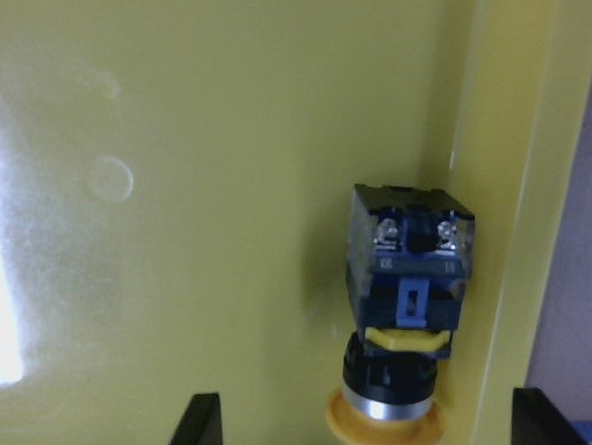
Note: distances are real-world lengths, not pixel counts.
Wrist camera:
| point (153, 309) to point (135, 397) dist | 3.6 centimeters |
| 3D distance between point (103, 402) and point (519, 303) | 14.6 centimeters |
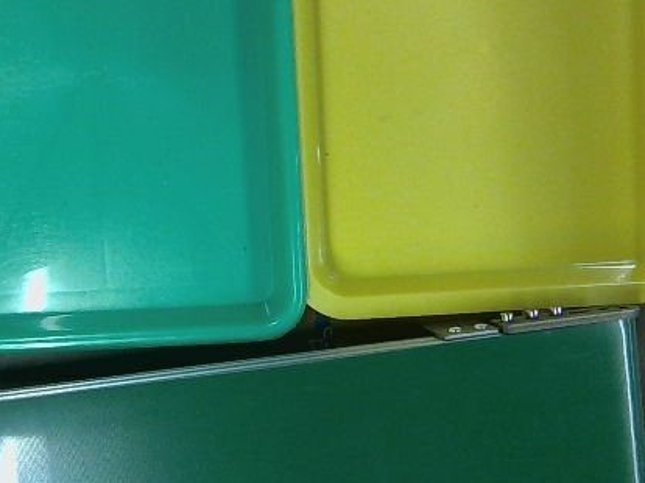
| point (373, 242) to point (131, 449) dist | 19.7 centimeters |
| 3D distance between point (289, 390) and point (108, 368) | 13.1 centimeters |
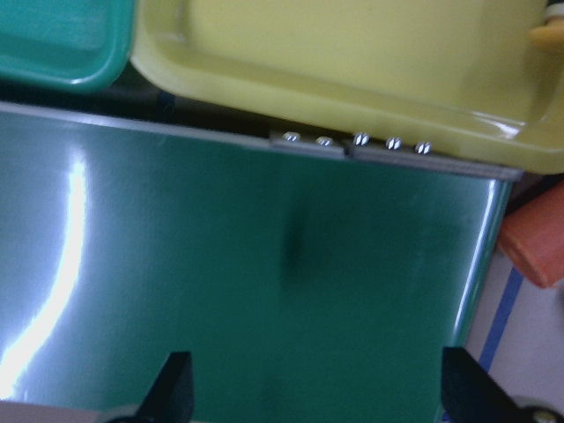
| point (185, 253) to point (356, 122) dist | 10.8 centimeters |
| 3D distance between point (225, 404) and point (526, 278) | 19.4 centimeters |
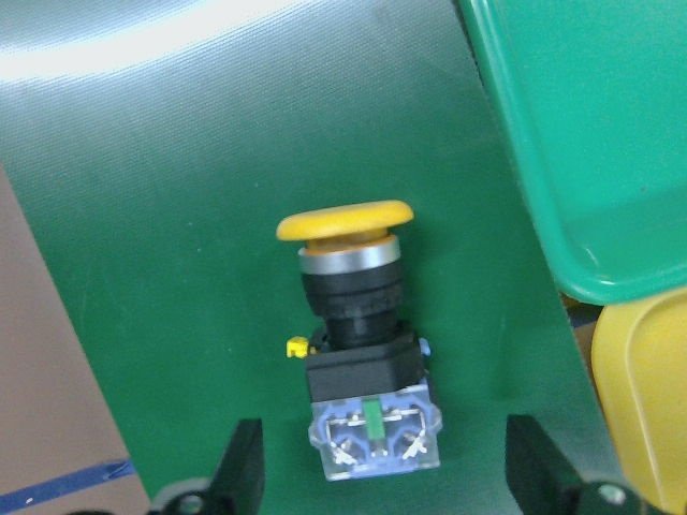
| point (432, 115) to point (495, 343) dist | 7.5 centimeters |
| 3D distance between point (91, 484) and point (261, 358) | 14.0 centimeters |
